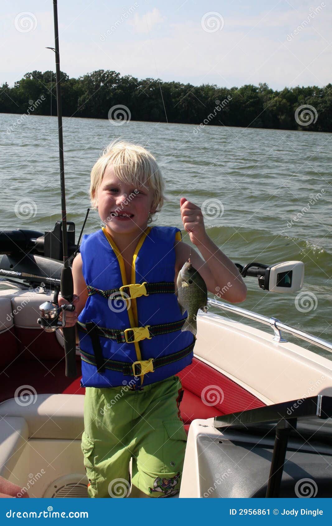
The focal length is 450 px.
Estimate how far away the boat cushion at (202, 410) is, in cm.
316.8
